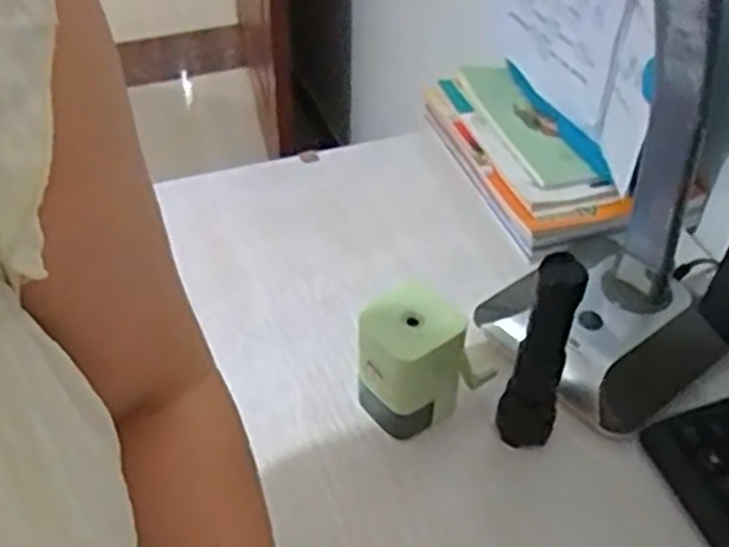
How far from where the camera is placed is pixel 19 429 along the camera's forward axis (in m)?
0.246

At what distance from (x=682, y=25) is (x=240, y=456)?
34.4 centimetres

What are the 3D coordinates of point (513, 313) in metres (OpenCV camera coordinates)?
(0.125, 0.034, 0.707)

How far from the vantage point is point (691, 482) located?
1.998 ft

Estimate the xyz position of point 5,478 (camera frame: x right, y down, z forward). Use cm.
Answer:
(-10.7, 6.1, 24.0)

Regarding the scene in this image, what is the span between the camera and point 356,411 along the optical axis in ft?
2.168

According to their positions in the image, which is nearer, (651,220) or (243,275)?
(651,220)

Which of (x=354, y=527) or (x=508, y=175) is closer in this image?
(x=354, y=527)

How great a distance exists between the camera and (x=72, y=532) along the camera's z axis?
0.267 m

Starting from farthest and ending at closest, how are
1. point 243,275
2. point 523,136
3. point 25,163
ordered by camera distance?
1. point 523,136
2. point 243,275
3. point 25,163

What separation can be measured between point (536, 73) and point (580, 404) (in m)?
0.380

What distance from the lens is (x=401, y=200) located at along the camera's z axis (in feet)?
2.758

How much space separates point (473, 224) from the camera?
0.810m

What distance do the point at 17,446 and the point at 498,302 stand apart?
0.520m

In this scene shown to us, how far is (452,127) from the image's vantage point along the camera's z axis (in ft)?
2.917

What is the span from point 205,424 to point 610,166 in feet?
1.786

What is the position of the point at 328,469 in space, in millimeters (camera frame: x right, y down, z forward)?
(-28, 149, 627)

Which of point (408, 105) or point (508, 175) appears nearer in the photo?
point (508, 175)

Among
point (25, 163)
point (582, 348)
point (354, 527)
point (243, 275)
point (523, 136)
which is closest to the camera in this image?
point (25, 163)

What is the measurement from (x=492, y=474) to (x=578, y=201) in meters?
0.285

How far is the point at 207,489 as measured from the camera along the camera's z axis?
381 mm

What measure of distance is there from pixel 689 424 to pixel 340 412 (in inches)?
10.52

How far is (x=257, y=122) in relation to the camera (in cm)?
222.0
